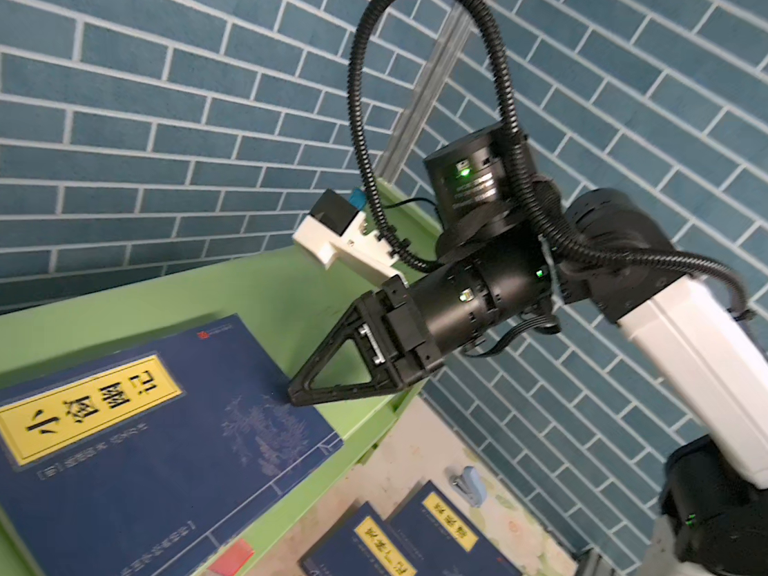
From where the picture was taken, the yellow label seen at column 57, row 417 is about 9.5 inches away.
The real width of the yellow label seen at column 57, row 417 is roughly 1.2 inches.
